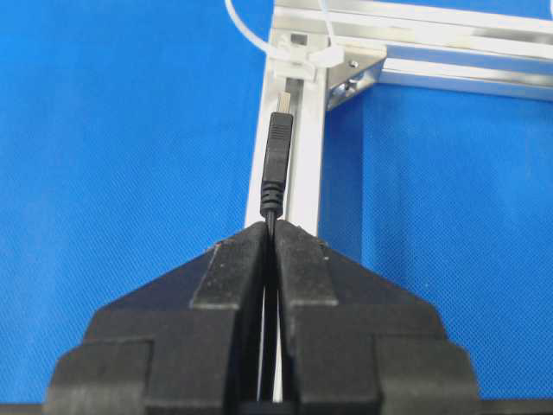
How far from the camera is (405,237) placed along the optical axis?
0.239 meters

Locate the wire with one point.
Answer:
(276,163)

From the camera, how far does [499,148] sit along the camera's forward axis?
0.861 feet

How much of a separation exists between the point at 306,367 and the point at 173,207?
18.3 centimetres

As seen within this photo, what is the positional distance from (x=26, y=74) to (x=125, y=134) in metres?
0.069

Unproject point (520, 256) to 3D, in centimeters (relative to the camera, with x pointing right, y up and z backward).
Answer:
(10.3, -1.7, -23.4)

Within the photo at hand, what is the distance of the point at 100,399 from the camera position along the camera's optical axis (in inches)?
2.59

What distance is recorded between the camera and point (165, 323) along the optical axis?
0.259 ft

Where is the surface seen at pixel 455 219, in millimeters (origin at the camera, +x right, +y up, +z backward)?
(79, -2, -243)

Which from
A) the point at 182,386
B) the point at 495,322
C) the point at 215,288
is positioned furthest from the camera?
the point at 495,322

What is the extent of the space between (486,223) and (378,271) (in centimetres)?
5.3

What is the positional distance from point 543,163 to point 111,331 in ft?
0.771

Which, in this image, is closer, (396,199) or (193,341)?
(193,341)

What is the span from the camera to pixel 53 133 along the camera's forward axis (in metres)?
0.268

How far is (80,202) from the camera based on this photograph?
24.8 cm

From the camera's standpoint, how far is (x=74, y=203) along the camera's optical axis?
24.8 centimetres

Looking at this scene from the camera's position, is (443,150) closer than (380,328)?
No

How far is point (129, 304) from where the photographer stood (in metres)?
0.085
